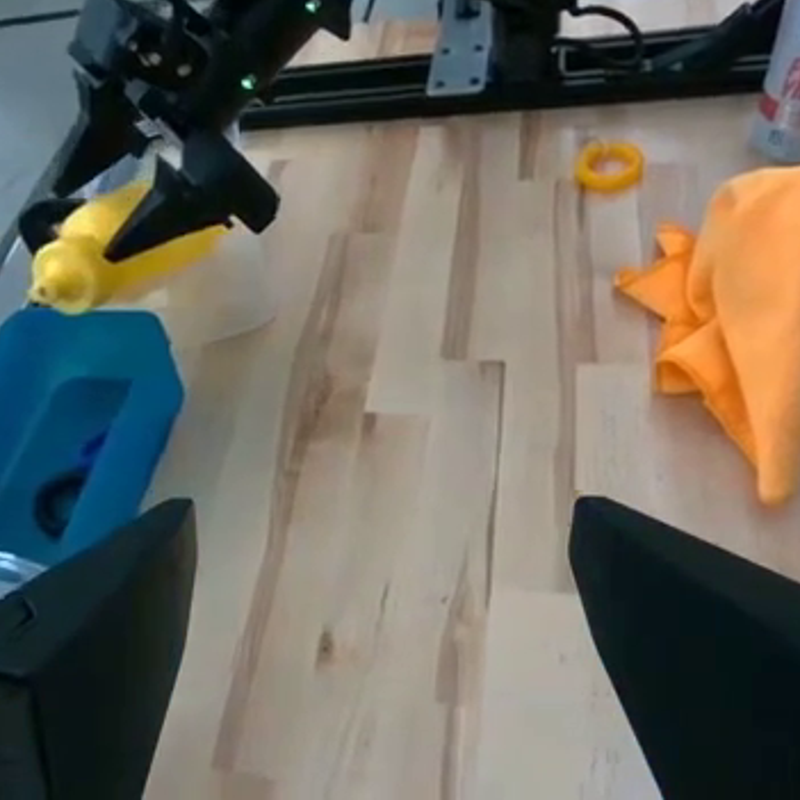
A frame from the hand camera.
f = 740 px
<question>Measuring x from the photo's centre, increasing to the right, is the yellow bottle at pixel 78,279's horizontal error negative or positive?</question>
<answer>negative</answer>
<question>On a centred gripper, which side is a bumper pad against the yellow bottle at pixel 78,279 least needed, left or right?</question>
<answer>right</answer>
